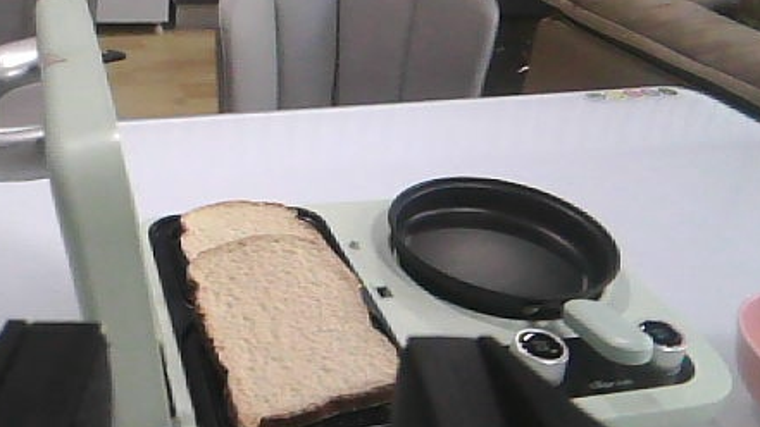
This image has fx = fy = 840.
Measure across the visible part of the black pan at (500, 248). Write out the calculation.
Actual span ≈ 15.8 cm
Opposite edges: (391, 223), (616, 273)
Apparent span = √((616 - 391)² + (273 - 223)²) = 230 px
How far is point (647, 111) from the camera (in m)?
1.058
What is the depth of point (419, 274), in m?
0.582
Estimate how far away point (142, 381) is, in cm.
38.2
